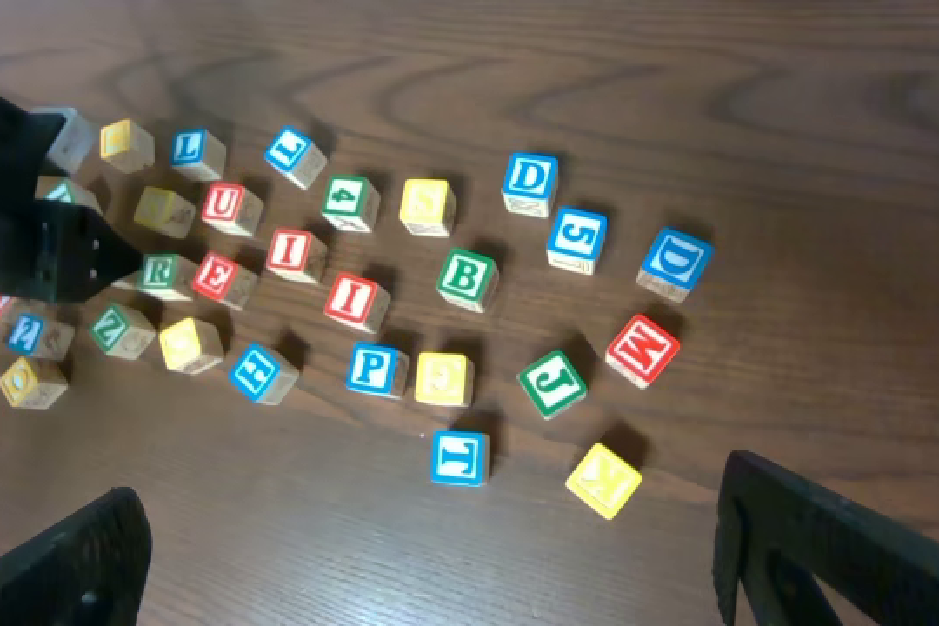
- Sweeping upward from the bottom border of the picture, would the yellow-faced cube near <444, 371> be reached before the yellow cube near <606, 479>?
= no
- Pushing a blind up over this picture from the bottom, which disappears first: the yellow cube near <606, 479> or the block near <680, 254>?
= the yellow cube
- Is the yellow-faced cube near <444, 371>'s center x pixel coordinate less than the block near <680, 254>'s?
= yes
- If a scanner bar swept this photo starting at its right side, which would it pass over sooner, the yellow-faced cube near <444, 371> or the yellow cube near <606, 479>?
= the yellow cube
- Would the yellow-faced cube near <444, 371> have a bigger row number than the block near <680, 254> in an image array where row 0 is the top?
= yes
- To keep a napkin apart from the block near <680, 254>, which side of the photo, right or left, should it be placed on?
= left
